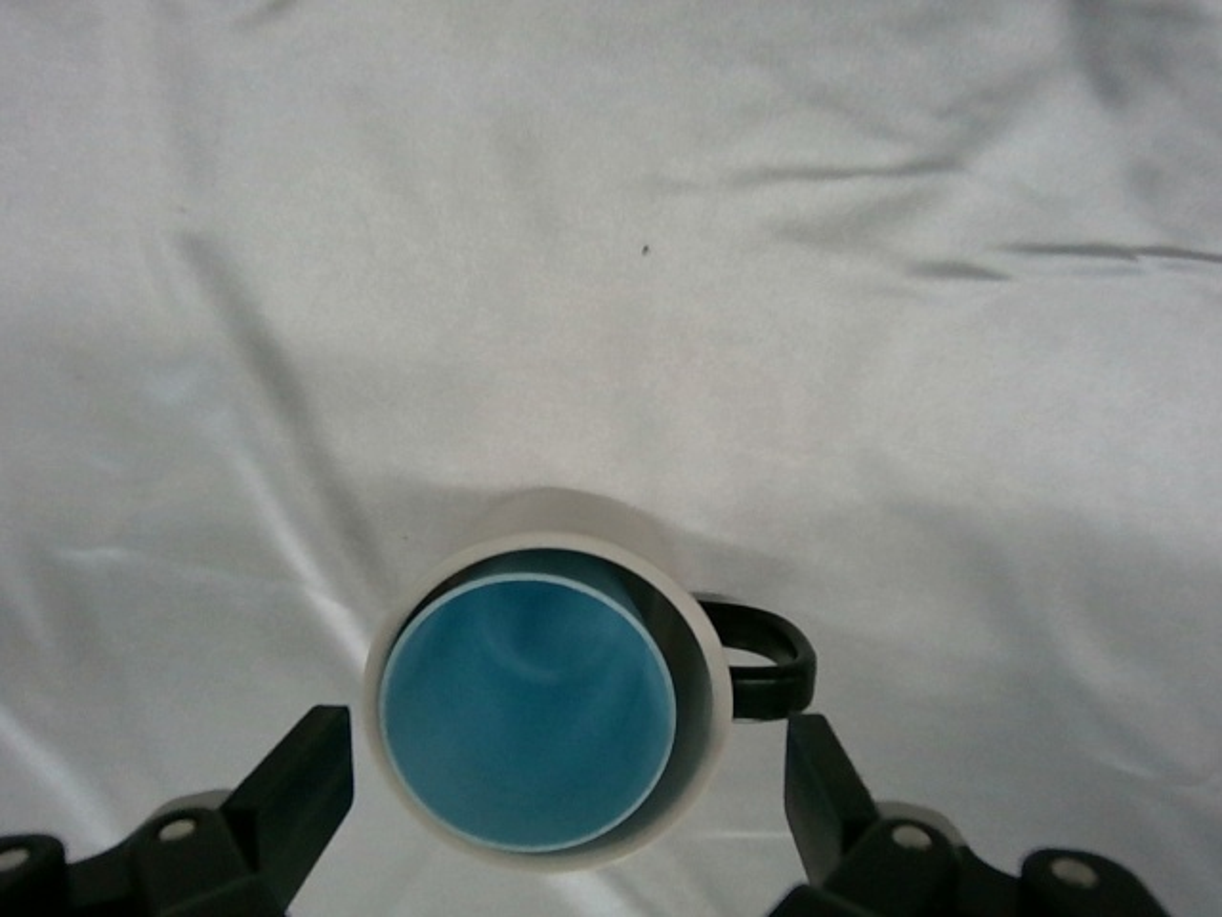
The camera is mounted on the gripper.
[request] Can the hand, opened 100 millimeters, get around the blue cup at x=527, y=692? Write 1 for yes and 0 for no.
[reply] 1
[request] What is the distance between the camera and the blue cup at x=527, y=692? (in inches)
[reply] 9.8 inches
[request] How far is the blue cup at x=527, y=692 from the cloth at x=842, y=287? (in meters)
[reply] 0.176 meters
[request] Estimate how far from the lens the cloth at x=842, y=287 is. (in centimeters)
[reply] 25.8 centimeters
